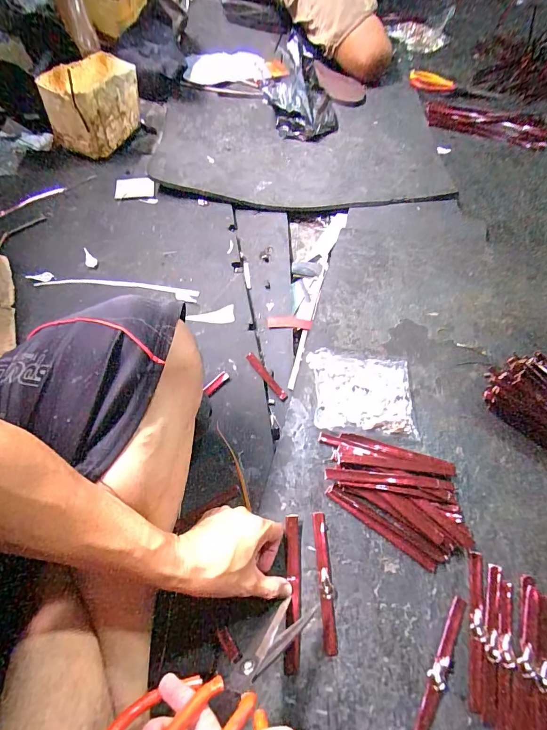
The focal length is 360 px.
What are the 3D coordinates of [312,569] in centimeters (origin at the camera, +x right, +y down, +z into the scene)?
(4.5, 23.8, 42.3)

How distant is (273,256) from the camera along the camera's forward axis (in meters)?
0.662

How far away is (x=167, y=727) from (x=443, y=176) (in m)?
0.954

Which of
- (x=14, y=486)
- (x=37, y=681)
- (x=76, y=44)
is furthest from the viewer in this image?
(x=76, y=44)

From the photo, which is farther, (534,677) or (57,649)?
(534,677)

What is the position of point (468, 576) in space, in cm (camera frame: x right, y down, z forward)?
(22.2, 24.1, 41.5)

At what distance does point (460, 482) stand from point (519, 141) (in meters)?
0.797

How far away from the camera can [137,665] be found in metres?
0.369

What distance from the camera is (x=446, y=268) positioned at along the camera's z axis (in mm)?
628

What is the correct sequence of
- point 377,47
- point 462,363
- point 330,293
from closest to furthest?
point 462,363
point 330,293
point 377,47

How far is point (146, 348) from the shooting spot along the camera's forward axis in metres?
0.330

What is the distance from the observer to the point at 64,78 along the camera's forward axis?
2.166 feet

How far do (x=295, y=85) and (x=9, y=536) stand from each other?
0.991 meters

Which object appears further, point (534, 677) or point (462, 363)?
point (462, 363)

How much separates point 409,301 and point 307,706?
54.0 cm

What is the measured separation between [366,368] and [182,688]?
0.414 m

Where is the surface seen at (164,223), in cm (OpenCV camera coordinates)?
(-20.3, -26.3, 67.6)

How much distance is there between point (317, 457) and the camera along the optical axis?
1.577 feet

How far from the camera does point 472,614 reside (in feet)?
1.309

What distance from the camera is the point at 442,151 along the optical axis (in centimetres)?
80.6

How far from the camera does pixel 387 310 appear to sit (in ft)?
1.944

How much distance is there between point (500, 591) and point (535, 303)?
0.427 metres

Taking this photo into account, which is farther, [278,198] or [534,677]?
[278,198]
